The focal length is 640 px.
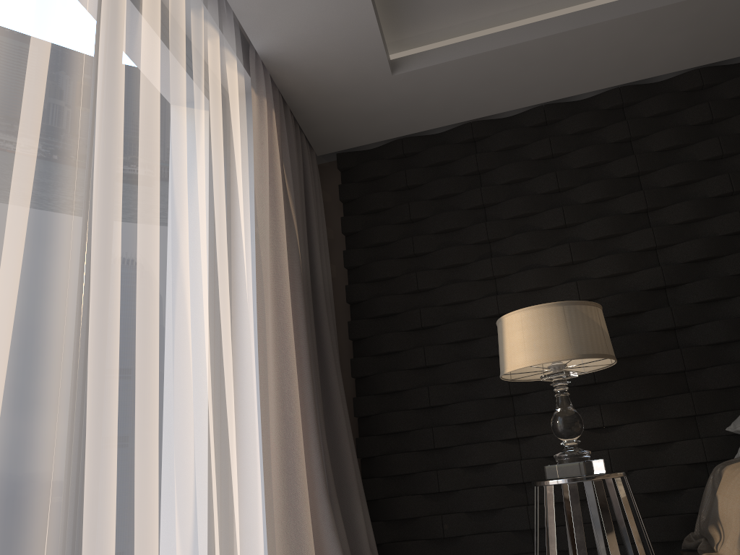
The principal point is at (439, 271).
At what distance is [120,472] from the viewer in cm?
143

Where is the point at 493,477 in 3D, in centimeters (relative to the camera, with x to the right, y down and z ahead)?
(25, 96, 297)

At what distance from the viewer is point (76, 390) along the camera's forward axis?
131 cm

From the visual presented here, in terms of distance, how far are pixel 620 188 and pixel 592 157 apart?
0.72 ft

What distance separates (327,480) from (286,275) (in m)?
0.86

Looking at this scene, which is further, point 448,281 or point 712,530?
point 448,281

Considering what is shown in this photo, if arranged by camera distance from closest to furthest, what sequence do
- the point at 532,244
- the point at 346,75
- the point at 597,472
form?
1. the point at 597,472
2. the point at 346,75
3. the point at 532,244

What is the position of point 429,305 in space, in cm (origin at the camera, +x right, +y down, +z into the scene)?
(-5, 18, 329)

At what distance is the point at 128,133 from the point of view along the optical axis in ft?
5.44

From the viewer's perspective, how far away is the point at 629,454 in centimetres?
283

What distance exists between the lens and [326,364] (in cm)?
300

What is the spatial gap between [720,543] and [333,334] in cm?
194

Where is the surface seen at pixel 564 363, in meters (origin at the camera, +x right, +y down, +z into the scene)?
(0.54, 0.40, 2.76)

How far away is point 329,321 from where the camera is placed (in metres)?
3.26

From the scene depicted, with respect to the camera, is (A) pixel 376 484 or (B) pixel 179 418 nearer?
(B) pixel 179 418

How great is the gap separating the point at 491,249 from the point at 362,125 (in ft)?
3.18

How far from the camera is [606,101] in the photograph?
3.34 meters

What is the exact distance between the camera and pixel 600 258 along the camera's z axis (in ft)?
10.2

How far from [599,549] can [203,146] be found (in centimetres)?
210

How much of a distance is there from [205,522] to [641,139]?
8.63 feet

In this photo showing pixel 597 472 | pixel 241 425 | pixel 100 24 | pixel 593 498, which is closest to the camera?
pixel 100 24

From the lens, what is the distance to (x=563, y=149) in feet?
10.9
